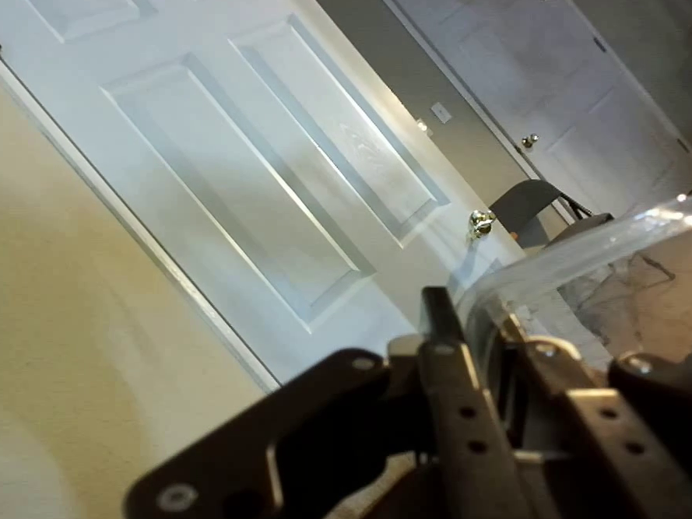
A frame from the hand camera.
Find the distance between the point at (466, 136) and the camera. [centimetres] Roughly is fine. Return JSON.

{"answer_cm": 312}

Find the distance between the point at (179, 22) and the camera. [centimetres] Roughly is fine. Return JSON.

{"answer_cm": 119}

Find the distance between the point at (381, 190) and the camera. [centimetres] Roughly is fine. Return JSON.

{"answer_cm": 130}

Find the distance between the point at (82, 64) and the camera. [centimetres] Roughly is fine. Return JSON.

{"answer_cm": 105}

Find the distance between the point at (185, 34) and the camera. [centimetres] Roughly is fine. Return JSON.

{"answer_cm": 119}

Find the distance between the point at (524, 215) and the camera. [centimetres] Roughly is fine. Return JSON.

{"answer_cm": 288}

